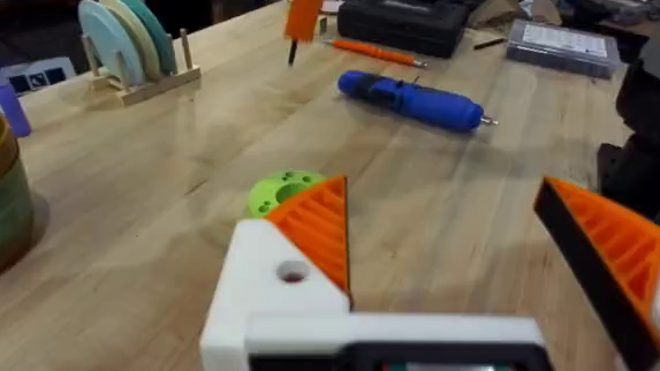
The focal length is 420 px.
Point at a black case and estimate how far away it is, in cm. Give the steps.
Position in the image: (408, 24)
Opposite edges: (339, 10), (462, 33)
Apparent size = √((462 − 339)² + (33 − 10)²) = 125 px
Physical size ≈ 23.7 cm
Distance = focal length × physical size / apparent size = 420 × 23.7 / 125 = 79.6 cm
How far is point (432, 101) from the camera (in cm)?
55.4
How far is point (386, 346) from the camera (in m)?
0.100
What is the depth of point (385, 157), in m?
0.505
